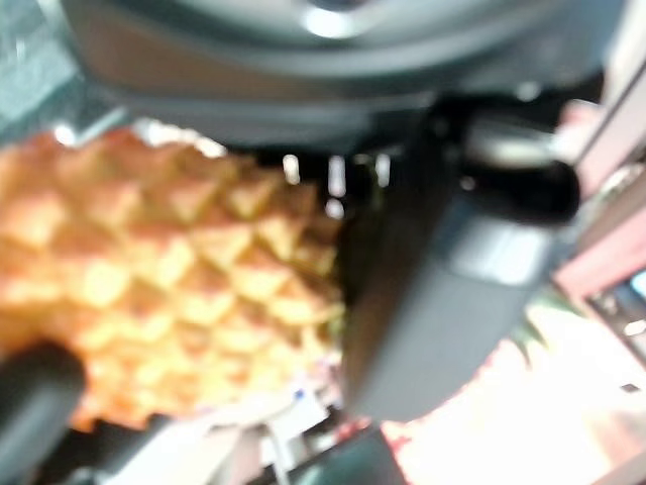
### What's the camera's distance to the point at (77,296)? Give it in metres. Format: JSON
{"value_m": 0.082}

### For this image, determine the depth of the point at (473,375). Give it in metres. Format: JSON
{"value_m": 0.073}

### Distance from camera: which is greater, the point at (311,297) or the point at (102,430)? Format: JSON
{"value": "point at (102,430)"}

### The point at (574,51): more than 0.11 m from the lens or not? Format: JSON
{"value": false}

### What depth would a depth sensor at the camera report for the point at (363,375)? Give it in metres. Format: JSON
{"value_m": 0.080}

